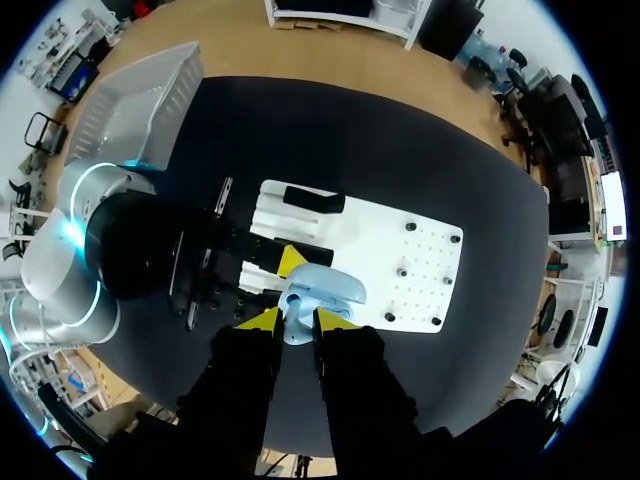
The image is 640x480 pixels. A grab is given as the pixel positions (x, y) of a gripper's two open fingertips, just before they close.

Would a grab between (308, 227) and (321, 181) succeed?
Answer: Yes

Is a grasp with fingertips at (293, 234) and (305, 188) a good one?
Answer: No

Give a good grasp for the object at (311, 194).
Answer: [[309, 220], [316, 186]]

